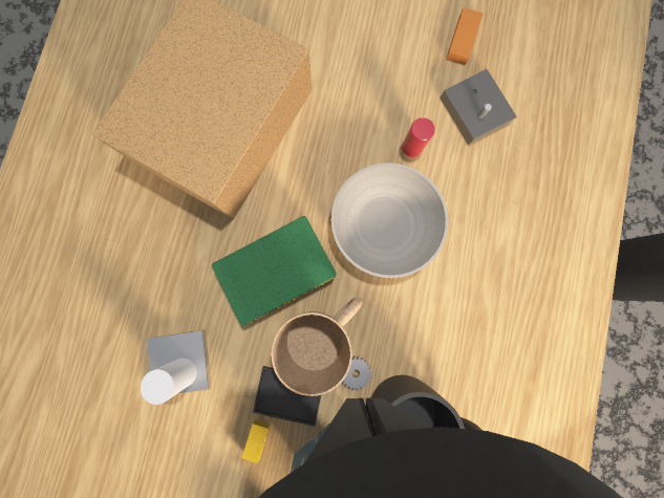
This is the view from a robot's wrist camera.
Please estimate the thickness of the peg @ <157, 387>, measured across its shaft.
3 cm.

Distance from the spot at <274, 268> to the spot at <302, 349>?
10 cm.

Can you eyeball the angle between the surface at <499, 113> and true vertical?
90°.

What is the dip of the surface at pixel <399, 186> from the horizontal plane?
46°.

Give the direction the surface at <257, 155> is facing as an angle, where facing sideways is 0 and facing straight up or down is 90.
0°.

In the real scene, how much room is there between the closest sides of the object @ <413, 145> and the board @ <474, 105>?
5 cm.

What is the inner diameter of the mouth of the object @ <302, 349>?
7 cm.

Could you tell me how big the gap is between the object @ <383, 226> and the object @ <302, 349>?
3 cm.

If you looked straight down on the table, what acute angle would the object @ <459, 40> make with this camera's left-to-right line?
72°.

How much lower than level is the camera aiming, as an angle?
84°.

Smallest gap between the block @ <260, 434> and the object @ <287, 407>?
1 cm.

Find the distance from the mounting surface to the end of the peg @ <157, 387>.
6 cm.

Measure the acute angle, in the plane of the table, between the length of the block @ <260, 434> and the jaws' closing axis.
73°.

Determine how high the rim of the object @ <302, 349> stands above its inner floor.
8 cm.

